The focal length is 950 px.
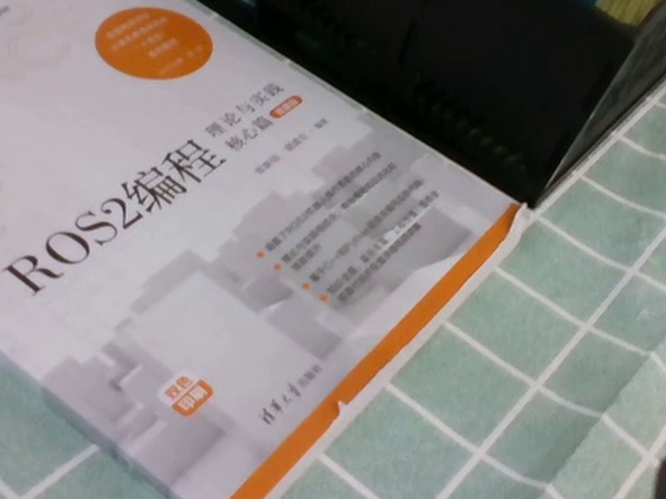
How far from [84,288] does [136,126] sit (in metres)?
0.088

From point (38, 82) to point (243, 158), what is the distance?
9.4cm

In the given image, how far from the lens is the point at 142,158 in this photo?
1.274 feet

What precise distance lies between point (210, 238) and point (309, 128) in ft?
0.260

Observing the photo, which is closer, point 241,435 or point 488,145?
point 241,435

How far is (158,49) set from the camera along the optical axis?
0.433 meters

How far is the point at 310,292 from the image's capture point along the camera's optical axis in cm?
35.6

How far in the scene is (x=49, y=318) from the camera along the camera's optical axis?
0.330m

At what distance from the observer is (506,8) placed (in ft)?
1.227

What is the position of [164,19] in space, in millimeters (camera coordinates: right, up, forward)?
(-79, 107, 447)

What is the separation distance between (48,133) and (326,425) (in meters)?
0.170

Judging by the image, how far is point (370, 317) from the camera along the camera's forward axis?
0.353m

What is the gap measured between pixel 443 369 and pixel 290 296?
0.064m

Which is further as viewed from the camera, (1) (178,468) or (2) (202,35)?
(2) (202,35)

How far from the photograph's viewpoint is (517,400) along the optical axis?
352 millimetres

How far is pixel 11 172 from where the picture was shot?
372 mm

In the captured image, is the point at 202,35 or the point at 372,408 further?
the point at 202,35

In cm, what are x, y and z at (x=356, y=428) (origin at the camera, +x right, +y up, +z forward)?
(0.8, -6.3, 33.3)

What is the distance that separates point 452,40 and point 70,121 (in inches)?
6.38

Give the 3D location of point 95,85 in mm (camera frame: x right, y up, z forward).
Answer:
(-102, 70, 411)

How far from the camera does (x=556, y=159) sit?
39.8 cm
